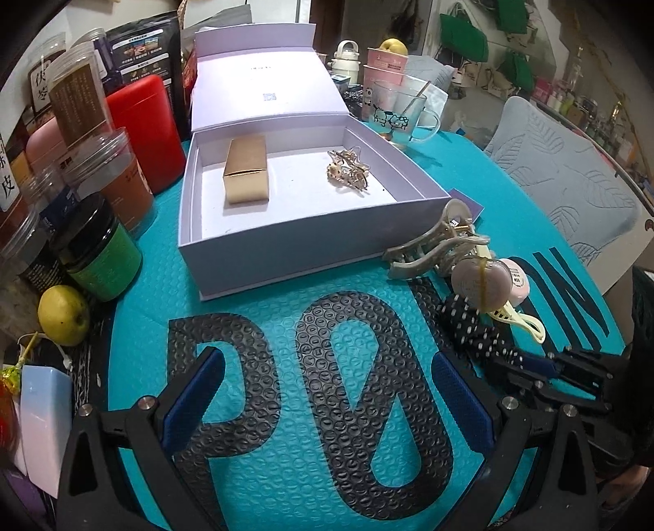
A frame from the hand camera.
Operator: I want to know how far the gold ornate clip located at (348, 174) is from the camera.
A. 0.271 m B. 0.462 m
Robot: A
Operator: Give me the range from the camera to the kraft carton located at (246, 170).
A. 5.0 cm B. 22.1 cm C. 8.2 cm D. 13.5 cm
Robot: B
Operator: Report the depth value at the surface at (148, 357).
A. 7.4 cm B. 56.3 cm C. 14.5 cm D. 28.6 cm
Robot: C
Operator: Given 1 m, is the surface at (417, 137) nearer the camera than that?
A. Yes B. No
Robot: A
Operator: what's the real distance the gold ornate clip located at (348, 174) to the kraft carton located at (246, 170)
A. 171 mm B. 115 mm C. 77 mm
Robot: B
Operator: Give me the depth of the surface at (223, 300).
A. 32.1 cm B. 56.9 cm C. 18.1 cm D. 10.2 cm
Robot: C
